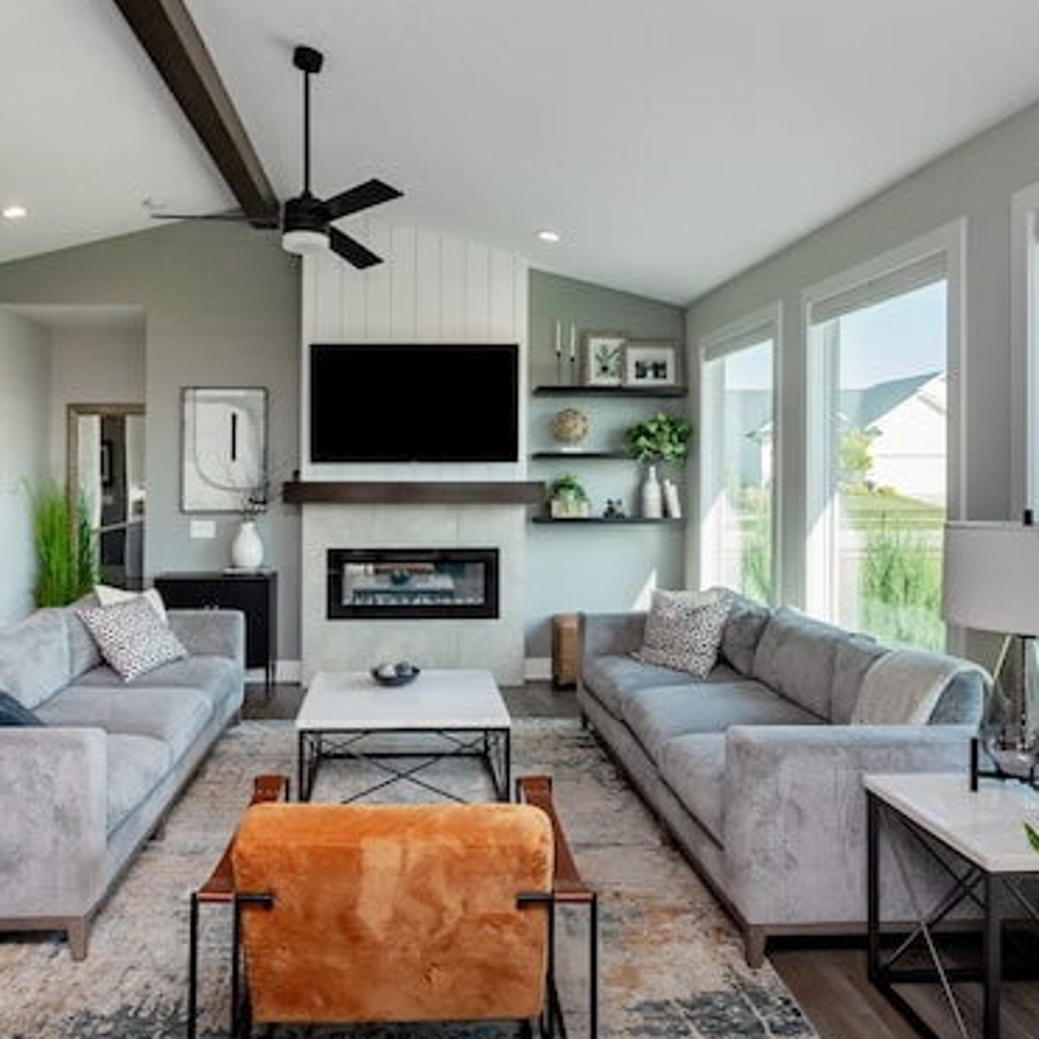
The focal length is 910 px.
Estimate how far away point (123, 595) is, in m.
4.873
